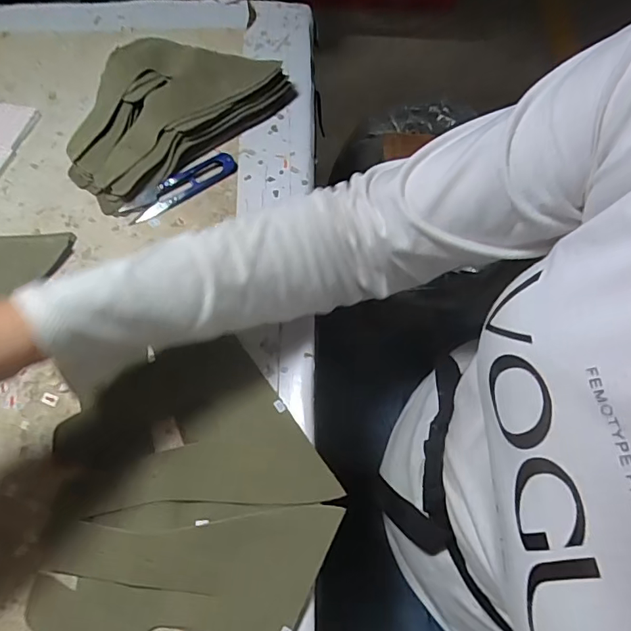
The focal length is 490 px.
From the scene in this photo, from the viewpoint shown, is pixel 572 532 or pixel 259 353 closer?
pixel 572 532

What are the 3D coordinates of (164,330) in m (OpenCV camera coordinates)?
(-0.085, 0.008, 0.272)

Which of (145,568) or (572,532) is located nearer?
(572,532)

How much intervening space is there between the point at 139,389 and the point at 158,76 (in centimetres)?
28.4

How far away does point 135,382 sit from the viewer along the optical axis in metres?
0.34

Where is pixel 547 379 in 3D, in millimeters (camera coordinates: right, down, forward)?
(104, 29, 217)

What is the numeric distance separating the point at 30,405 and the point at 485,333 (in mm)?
310

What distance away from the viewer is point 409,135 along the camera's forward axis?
69.3 centimetres

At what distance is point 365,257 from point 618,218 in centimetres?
15.9

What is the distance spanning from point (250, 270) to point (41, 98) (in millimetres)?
352

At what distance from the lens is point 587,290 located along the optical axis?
8.12 inches

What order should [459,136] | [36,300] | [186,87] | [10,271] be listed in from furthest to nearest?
[186,87]
[10,271]
[459,136]
[36,300]

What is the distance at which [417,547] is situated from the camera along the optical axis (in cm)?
38.6

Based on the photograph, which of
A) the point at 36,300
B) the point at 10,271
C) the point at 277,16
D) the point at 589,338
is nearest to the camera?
the point at 589,338

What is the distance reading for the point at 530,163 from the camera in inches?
9.30

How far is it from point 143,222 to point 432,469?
312mm

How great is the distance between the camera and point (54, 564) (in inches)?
11.87

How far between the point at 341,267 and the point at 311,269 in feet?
0.08

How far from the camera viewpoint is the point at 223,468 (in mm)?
321

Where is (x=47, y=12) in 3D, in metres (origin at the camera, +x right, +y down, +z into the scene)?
(-0.293, -0.331, 0.529)

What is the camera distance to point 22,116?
0.46 metres

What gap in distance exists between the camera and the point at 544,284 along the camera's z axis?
9.14 inches

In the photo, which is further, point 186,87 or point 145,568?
point 186,87
